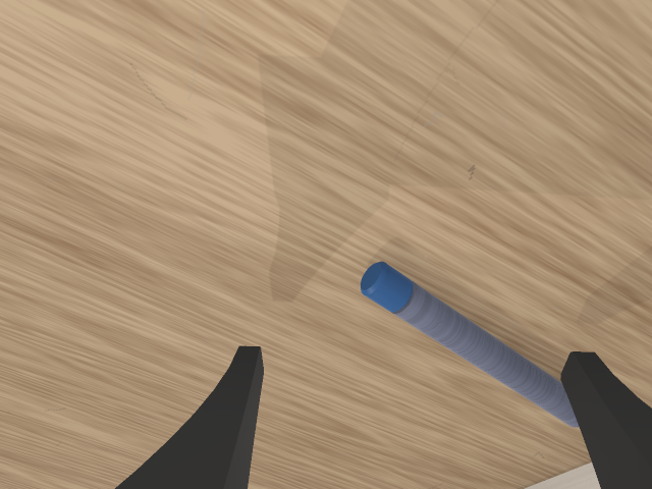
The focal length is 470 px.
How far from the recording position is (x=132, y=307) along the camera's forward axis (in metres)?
0.147

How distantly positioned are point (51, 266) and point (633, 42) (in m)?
0.156

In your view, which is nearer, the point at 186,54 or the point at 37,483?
the point at 186,54

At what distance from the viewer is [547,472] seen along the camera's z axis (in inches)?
7.50

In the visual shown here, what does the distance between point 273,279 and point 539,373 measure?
0.282 feet

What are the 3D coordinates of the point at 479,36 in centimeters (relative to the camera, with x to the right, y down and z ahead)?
(3.0, -4.1, 9.1)

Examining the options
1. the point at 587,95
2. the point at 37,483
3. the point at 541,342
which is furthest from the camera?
the point at 37,483

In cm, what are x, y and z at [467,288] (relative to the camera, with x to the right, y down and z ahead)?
(4.0, 1.3, 13.2)

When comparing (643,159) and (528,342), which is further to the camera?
(528,342)

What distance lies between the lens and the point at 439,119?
0.102 m

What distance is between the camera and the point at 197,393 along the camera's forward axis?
0.175 metres

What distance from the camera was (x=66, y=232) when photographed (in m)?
0.130

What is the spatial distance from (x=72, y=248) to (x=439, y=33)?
0.112 meters

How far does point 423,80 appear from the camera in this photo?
0.097 metres

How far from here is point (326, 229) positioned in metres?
0.123

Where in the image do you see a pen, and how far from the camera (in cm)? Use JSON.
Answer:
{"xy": [466, 338], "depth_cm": 13.1}

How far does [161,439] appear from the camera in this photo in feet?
0.650

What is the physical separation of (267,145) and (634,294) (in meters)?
0.107
